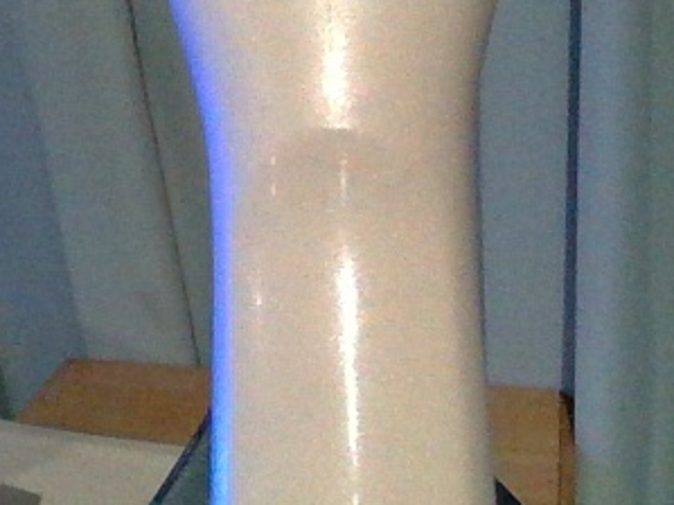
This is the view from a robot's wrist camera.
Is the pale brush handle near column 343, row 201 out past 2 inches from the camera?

yes

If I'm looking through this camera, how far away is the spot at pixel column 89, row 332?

34.4 inches

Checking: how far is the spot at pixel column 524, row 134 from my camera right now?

27.1 inches

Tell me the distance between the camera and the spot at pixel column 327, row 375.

2.9 inches

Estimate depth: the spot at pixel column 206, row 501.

3.3 inches

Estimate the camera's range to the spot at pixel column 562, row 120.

26.7 inches

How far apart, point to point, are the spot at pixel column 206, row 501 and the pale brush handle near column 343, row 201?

1.3 inches

